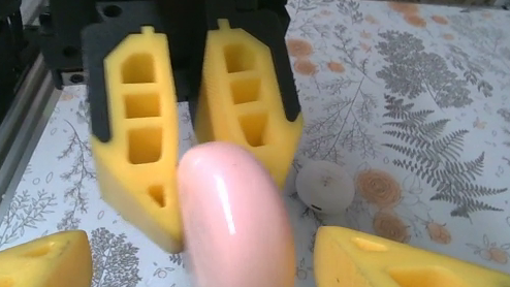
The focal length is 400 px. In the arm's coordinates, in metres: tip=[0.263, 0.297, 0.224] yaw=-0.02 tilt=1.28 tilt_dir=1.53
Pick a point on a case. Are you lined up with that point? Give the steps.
Case: pixel (236, 245)
Going straight down, the gripper lands at: (203, 248)
Error right in the image ≈ 0.006 m
Error up in the image ≈ -0.003 m
Image right, in the arm's axes = (cos(yaw), sin(yaw)) = (cos(-0.02), sin(-0.02)) = (1.000, -0.020)
Image up, in the arm's axes = (-sin(yaw), cos(yaw)) = (0.020, 1.000)
Move = error right · image right + error up · image up = 0.006 · (1.000, -0.020) + (-0.003) · (0.020, 1.000) = (0.006, -0.003) m
New position = tip + move = (0.263, 0.297) + (0.006, -0.003) = (0.269, 0.294) m
Length of the move = √(0.006² + (-0.003)²) = 0.007 m
Lined up (within 0.02 m)? 0.007 < 0.02, so yes
